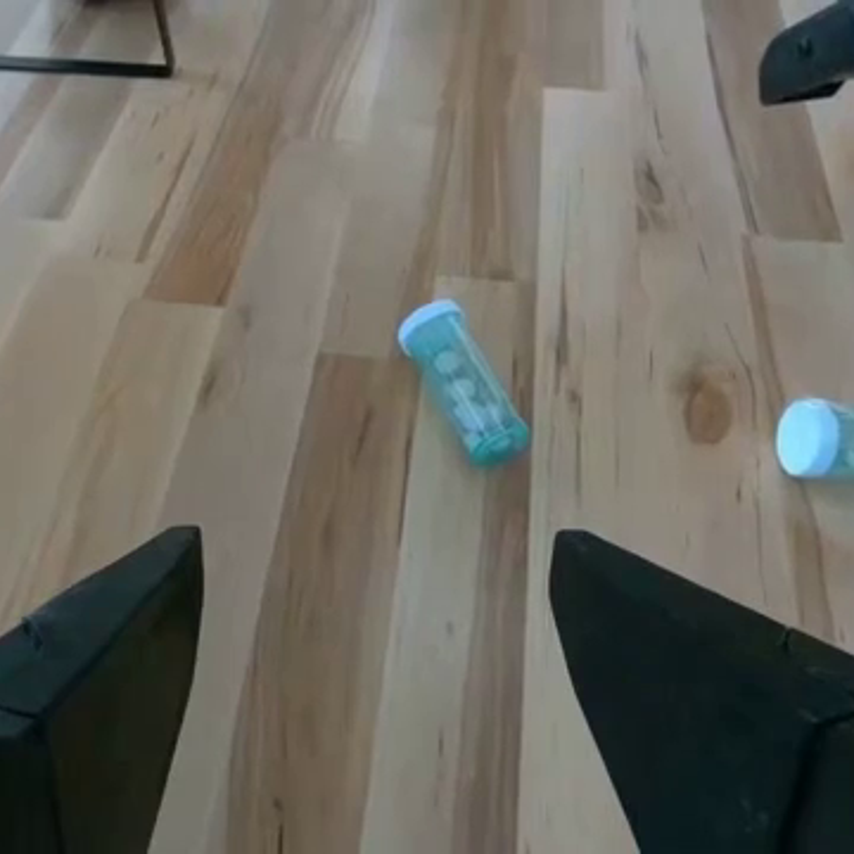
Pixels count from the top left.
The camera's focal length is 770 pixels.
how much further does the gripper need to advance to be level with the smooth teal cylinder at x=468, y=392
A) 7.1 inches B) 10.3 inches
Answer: A
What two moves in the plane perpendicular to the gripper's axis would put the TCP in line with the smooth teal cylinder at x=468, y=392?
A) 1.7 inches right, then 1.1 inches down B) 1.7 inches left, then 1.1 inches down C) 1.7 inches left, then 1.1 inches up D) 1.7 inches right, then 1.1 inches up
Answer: A
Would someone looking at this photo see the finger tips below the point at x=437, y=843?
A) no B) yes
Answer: A
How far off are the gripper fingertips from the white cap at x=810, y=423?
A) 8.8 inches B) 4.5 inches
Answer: A
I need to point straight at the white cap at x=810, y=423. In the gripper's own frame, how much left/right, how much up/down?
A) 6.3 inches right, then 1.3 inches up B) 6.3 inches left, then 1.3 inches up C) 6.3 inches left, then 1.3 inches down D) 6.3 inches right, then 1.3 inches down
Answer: D
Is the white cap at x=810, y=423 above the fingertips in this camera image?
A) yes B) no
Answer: A
